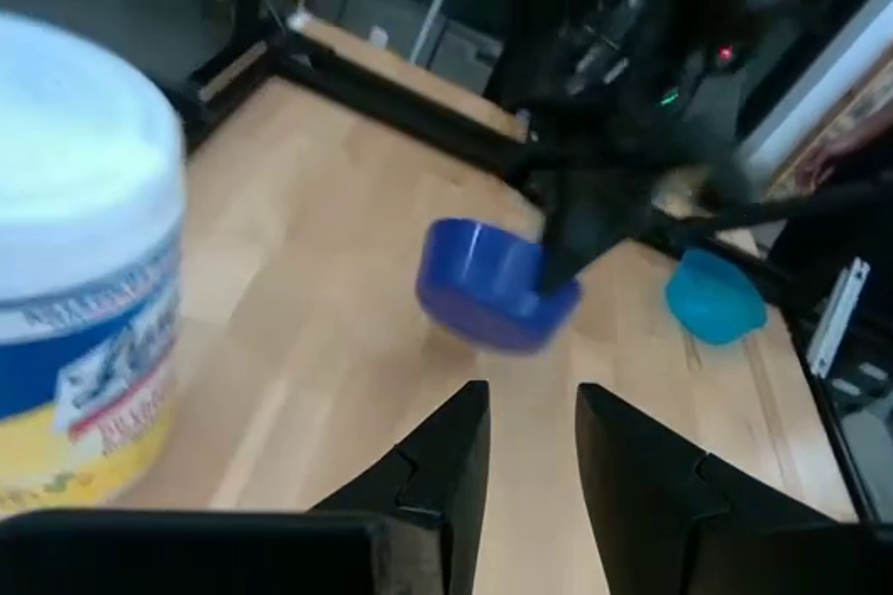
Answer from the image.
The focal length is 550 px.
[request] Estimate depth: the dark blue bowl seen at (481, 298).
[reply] 32.6 centimetres
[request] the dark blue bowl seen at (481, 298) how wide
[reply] 9.7 centimetres
